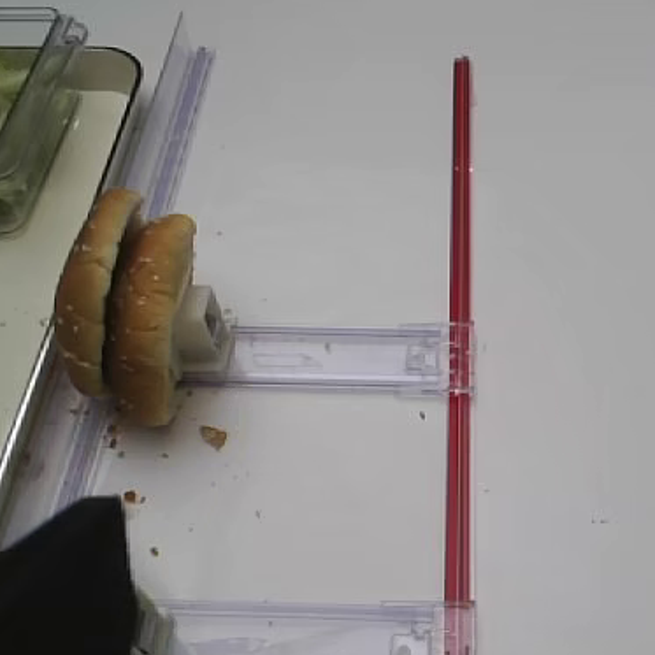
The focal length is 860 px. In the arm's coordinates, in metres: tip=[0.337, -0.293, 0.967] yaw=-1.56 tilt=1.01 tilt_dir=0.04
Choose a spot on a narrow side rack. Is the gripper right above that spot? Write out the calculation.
Narrow side rack: at (327, 355)
Where the gripper would land: below the image
Error right in the image: about -0.054 m
Error up in the image: about 0.189 m
Image right, in the arm's axes = (cos(yaw), sin(yaw)) = (cos(-1.56), sin(-1.56)) = (0.011, -1.000)
Image up, in the arm's axes = (-sin(yaw), cos(yaw)) = (1.000, 0.011)
Move = error right * image right + error up * image up = -0.054 * (0.011, -1.000) + 0.189 * (1.000, 0.011) = (0.188, 0.056) m
Target = tip + move = (0.337, -0.293) + (0.188, 0.056) = (0.525, -0.237) m
Length of the move = sqrt(0.188^2 + 0.056^2) = 0.196 m
Lined up (within 0.02 m)? 0.196 >= 0.02, so no
